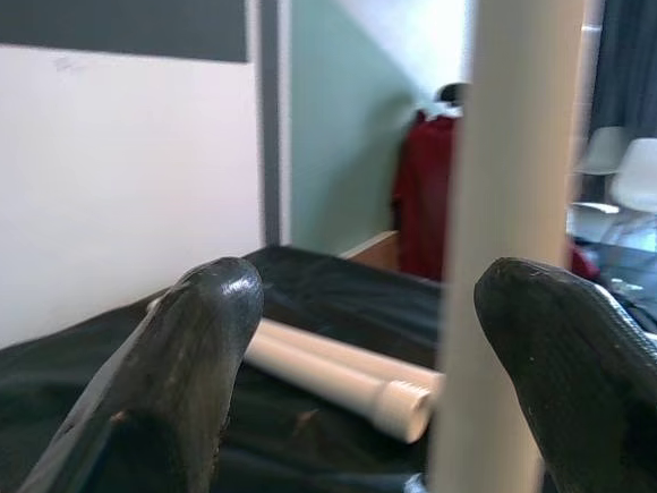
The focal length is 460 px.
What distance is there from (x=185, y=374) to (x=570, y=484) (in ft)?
0.194

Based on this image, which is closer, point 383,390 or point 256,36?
point 383,390

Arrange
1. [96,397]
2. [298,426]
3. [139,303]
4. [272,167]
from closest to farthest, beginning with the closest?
[96,397] → [298,426] → [139,303] → [272,167]

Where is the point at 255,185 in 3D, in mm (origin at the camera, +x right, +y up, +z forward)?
(-147, 123, 930)

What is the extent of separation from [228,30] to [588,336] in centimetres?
87.9

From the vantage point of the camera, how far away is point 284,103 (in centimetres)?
96.1

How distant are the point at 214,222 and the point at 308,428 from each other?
0.512m

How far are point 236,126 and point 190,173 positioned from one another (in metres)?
0.133

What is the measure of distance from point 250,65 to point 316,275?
41.9cm

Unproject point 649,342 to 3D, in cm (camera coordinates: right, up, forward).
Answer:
(4.5, -1.3, 6.3)

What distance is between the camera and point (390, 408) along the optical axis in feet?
1.450

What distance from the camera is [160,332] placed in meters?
0.068

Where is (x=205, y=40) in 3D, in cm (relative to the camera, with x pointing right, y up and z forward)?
(-21.1, 35.4, 78.9)

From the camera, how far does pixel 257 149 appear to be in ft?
3.001

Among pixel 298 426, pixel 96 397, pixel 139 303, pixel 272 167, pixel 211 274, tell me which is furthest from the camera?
pixel 272 167

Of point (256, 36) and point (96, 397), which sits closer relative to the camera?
point (96, 397)

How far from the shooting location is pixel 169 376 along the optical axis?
62 mm

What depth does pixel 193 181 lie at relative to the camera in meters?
0.815

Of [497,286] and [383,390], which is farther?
[383,390]

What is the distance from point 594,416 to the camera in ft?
0.209

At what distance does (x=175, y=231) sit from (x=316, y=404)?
1.457 ft

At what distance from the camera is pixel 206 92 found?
0.806 m

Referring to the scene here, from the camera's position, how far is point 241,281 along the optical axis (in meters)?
0.090
